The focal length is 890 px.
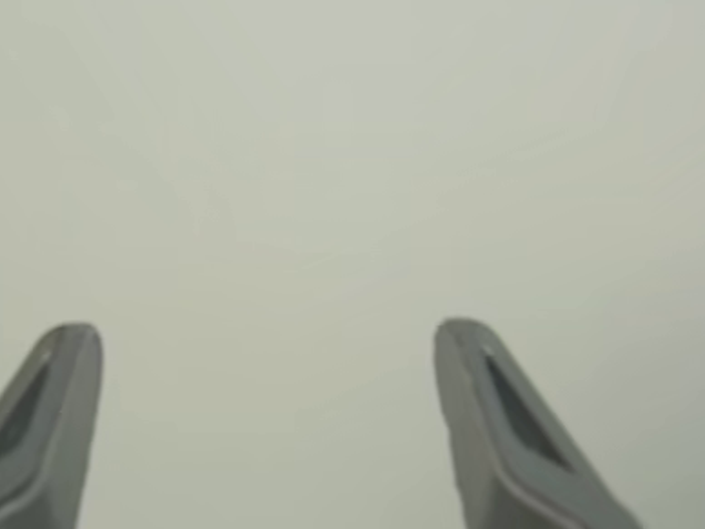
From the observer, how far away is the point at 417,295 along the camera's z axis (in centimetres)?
73.0

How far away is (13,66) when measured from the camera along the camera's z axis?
616mm

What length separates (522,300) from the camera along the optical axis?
74.7cm

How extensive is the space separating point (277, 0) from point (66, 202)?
0.215 meters

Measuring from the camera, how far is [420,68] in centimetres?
66.6

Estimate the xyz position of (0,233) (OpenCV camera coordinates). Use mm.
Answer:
(-265, -24, 657)

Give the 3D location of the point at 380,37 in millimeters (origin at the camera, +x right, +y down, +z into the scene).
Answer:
(21, -166, 653)

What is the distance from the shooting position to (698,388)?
80.8 centimetres

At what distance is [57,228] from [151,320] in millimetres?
104

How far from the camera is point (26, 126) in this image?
2.073 ft

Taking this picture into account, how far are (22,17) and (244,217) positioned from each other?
213mm

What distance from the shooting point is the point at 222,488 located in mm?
765

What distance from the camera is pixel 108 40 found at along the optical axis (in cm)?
62.1

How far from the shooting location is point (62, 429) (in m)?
0.089

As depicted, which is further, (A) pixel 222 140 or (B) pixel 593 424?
(B) pixel 593 424

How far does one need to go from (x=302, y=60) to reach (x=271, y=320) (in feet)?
0.681

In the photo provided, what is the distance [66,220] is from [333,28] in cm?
24.5

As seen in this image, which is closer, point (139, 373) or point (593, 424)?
point (139, 373)

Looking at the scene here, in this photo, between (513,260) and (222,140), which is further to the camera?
(513,260)

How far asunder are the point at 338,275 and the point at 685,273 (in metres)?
0.294

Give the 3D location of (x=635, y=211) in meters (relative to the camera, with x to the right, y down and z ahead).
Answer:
(0.228, -0.043, 0.736)
